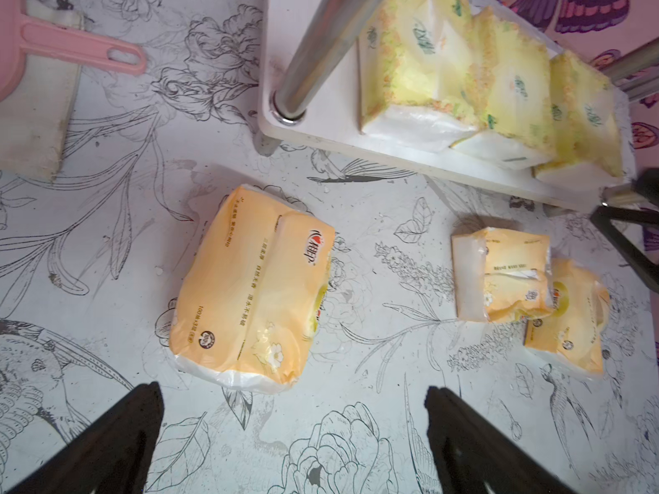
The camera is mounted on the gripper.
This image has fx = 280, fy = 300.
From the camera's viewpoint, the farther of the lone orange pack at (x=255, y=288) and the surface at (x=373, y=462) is the surface at (x=373, y=462).
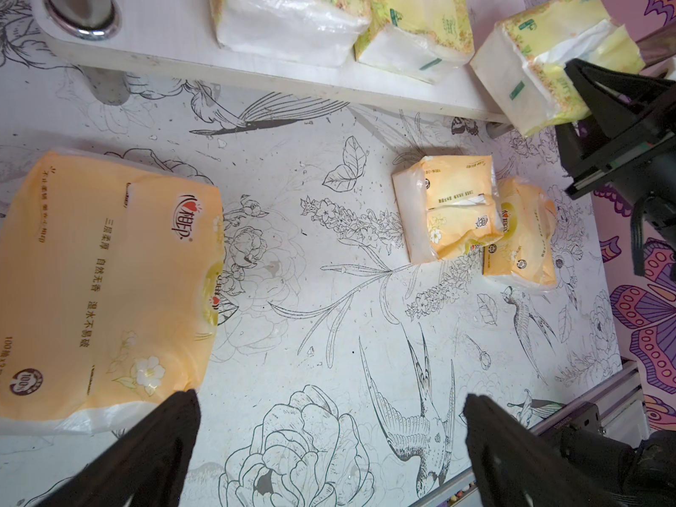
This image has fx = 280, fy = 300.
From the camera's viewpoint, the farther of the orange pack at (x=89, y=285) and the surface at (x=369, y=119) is the surface at (x=369, y=119).
